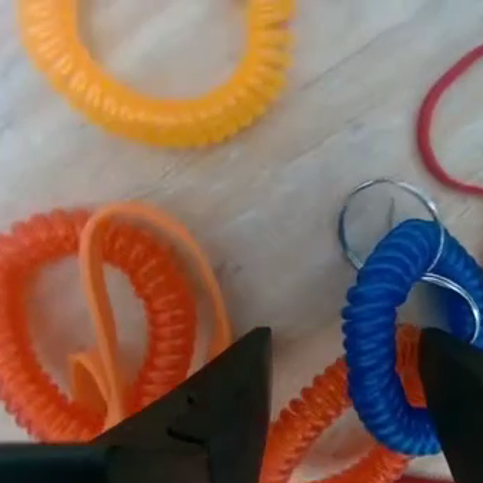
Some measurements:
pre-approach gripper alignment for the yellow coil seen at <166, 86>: 3.9 centimeters to the left / 5.7 centimeters up
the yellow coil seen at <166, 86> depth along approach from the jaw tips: 0.5 centimeters
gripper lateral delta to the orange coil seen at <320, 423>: 0.7 centimeters to the left
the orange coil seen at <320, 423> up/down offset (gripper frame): 1.6 centimeters down
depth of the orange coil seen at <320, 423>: 10.7 centimeters
